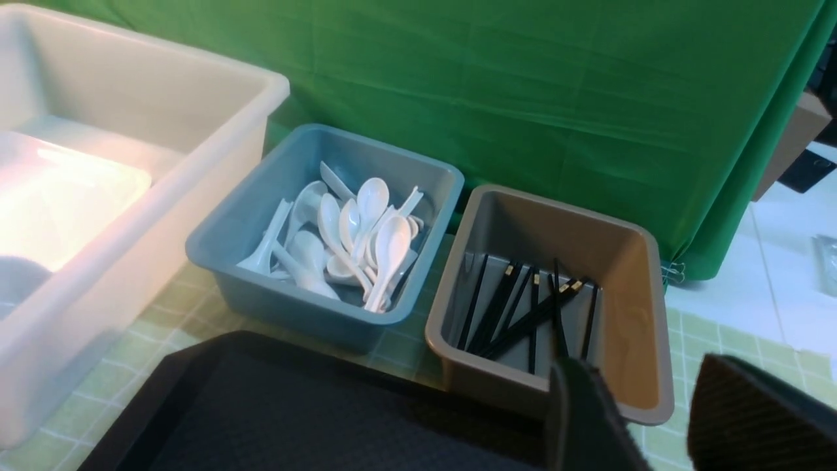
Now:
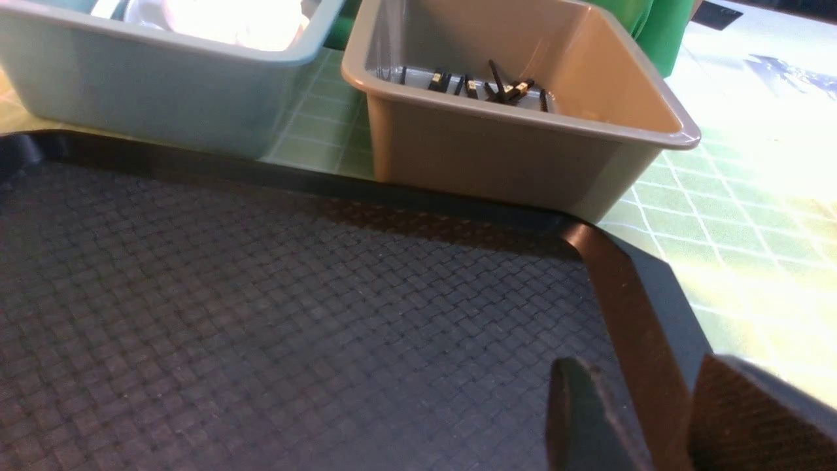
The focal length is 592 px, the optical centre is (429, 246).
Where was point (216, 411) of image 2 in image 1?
out of view
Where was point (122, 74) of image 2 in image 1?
[289, 307]
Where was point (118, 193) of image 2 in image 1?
[276, 383]
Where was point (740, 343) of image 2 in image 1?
out of view
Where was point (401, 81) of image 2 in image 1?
[482, 268]
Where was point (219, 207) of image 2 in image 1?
[336, 401]
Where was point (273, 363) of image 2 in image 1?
out of view
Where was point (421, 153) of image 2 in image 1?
[473, 385]
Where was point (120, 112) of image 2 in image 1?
[283, 319]
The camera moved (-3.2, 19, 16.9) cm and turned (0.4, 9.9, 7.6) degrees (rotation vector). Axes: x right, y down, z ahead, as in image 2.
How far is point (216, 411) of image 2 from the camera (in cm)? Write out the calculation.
Match in image 1: out of view, so can't triangulate
Estimated depth: about 24.9 cm
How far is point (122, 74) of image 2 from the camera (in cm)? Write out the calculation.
Match in image 1: (289, 307)
Lens distortion: small
Corrected for the turn = (289, 307) rotated by (-0.4, -9.9, -7.6) degrees = (186, 341)
Shift in y = 341 - 74 = 267 px
Pixels from centre = 341 - 246 = 95 px
Depth = (focal length * move down - pixels from centre * move ahead) / shift = (592 * 19 - 95 * 16.9) / 267 = (11248 - 1605.5) / 267 = 9642.5 / 267 = 36.1 cm
